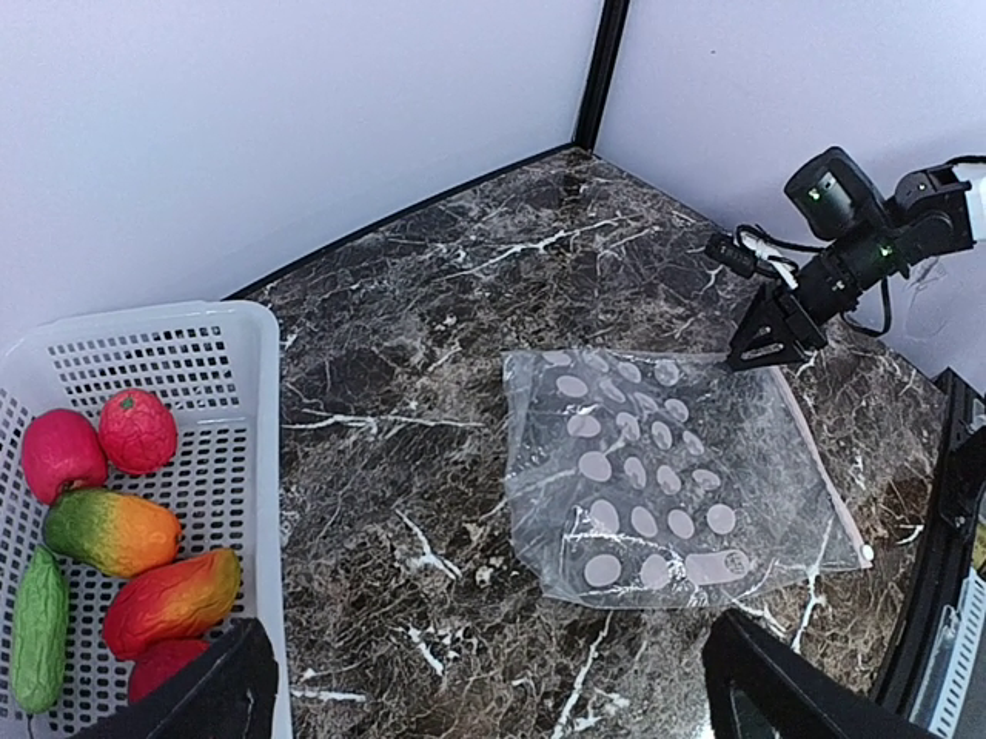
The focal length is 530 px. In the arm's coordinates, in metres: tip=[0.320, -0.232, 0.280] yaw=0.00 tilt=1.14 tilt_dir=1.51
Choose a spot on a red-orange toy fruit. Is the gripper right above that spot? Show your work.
Red-orange toy fruit: pixel (139, 430)
Spot straight below the gripper: (443, 723)
Error right in the image ≈ -0.233 m
Error up in the image ≈ 0.168 m
Image right, in the arm's axes = (cos(yaw), sin(yaw)) = (cos(0.00), sin(0.00)) = (1.000, 0.000)
Image up, in the arm's axes = (-sin(yaw), cos(yaw)) = (0.000, 1.000)
Move = error right * image right + error up * image up = -0.233 * (1.000, 0.000) + 0.168 * (0.000, 1.000) = (-0.233, 0.168) m
New position = tip + move = (0.320, -0.232) + (-0.233, 0.168) = (0.087, -0.064) m
Distance to move = sqrt((-0.233)^2 + 0.168^2) = 0.287 m
Lined up (within 0.02 m)? 0.287 >= 0.02, so no
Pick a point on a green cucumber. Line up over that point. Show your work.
Green cucumber: pixel (42, 593)
Spot straight below the gripper: (443, 723)
Error right in the image ≈ -0.290 m
Error up in the image ≈ 0.036 m
Image right, in the arm's axes = (cos(yaw), sin(yaw)) = (cos(0.00), sin(0.00)) = (1.000, 0.000)
Image up, in the arm's axes = (-sin(yaw), cos(yaw)) = (0.000, 1.000)
Move = error right * image right + error up * image up = -0.290 * (1.000, 0.000) + 0.036 * (0.000, 1.000) = (-0.290, 0.036) m
New position = tip + move = (0.320, -0.232) + (-0.290, 0.036) = (0.030, -0.196) m
Distance to move = sqrt((-0.290)^2 + 0.036^2) = 0.292 m
Lined up before the move (within 0.02 m)? 0.292 >= 0.02, so no
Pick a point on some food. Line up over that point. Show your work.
Food: pixel (117, 531)
Spot straight below the gripper: (443, 723)
Error right in the image ≈ -0.227 m
Error up in the image ≈ 0.090 m
Image right, in the arm's axes = (cos(yaw), sin(yaw)) = (cos(0.00), sin(0.00)) = (1.000, 0.000)
Image up, in the arm's axes = (-sin(yaw), cos(yaw)) = (0.000, 1.000)
Move = error right * image right + error up * image up = -0.227 * (1.000, 0.000) + 0.090 * (0.000, 1.000) = (-0.227, 0.090) m
New position = tip + move = (0.320, -0.232) + (-0.227, 0.090) = (0.093, -0.142) m
Distance to move = sqrt((-0.227)^2 + 0.090^2) = 0.244 m
Lined up before the move (within 0.02 m)? 0.244 >= 0.02, so no
